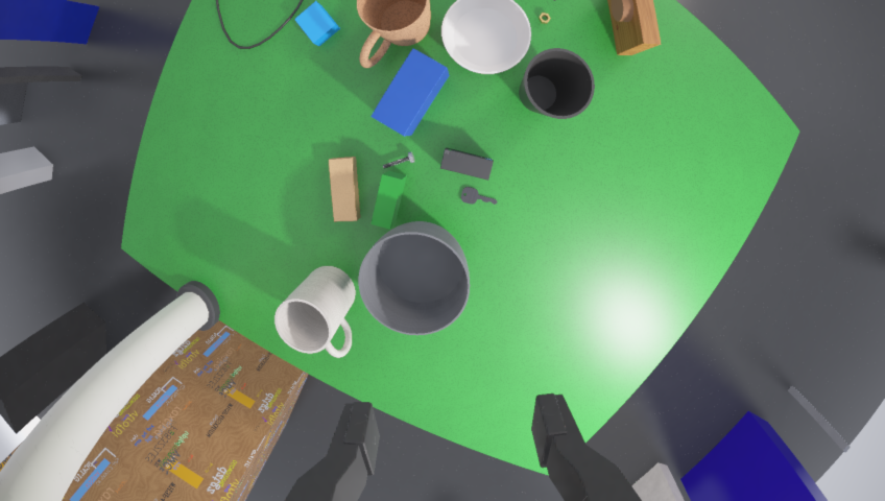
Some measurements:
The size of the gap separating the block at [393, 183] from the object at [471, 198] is 0.076 m.
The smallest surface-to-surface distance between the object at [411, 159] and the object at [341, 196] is 0.038 m.
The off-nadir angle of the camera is 18°.
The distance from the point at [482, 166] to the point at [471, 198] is 0.057 m.
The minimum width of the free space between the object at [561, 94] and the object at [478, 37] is 0.017 m.
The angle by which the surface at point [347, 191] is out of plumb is 90°.
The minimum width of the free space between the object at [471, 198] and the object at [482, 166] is 0.018 m.
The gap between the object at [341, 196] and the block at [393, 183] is 0.025 m.
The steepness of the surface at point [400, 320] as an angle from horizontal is 88°.
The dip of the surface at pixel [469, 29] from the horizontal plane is 0°.
